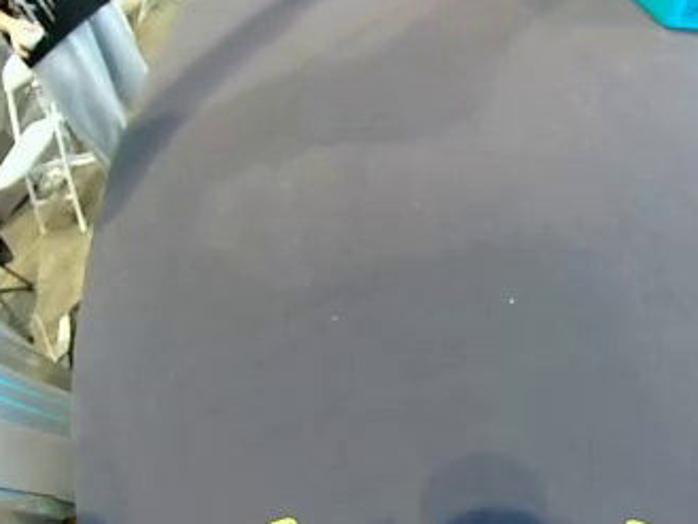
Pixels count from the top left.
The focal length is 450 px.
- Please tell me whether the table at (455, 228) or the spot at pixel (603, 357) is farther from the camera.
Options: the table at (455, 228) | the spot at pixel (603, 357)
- the table at (455, 228)
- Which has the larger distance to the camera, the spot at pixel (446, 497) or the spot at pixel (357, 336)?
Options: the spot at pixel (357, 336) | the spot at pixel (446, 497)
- the spot at pixel (357, 336)
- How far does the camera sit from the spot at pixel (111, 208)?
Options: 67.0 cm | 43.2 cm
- 43.2 cm
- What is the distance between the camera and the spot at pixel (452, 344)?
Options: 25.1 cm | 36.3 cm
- 25.1 cm
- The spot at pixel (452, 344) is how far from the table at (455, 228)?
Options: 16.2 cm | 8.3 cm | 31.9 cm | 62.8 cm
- 8.3 cm
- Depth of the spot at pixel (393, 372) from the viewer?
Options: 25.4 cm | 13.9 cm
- 25.4 cm
